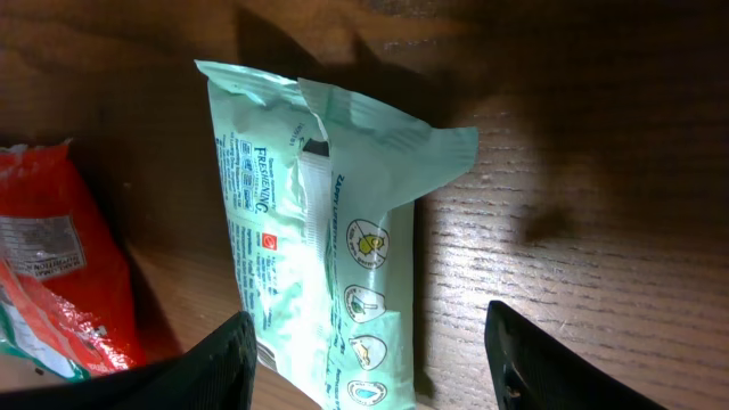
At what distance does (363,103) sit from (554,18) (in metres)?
0.047

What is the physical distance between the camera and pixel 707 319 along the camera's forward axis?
93 millimetres

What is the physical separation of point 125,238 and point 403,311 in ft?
0.542

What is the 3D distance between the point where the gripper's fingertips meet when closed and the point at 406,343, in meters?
0.022

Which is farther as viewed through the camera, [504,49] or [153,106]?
[153,106]

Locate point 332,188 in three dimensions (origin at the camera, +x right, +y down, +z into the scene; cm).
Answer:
(-0.7, -0.4, 9.0)

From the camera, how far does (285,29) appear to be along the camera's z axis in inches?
4.41

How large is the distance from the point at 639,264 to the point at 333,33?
10.4 centimetres

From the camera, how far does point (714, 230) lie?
0.085 metres

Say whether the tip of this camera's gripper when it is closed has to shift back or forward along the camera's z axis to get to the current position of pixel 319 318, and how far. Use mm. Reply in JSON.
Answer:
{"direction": "forward", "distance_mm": 19}

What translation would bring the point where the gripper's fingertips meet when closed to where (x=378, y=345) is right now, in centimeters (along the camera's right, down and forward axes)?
(0.5, 0.5, 0.9)

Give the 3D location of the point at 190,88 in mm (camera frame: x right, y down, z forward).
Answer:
(-63, -43, 137)

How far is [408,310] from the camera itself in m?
0.106

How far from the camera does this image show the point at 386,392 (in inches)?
4.46

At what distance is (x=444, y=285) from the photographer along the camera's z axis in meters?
0.122

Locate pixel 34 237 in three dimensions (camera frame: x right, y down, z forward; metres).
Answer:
(-0.150, 0.016, 0.168)

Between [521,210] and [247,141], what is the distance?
0.079 meters

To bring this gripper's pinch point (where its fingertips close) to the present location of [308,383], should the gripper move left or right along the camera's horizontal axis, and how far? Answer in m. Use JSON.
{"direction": "left", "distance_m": 0.018}

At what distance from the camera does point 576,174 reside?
93mm

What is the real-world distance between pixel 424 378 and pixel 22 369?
1.452 ft

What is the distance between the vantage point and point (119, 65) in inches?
5.84

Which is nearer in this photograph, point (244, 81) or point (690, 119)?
point (690, 119)

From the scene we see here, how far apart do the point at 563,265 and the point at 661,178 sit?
0.106ft

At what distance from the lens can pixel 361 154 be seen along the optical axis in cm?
8.7

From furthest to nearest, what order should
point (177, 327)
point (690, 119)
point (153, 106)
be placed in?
1. point (177, 327)
2. point (153, 106)
3. point (690, 119)

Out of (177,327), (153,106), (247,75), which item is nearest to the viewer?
(247,75)
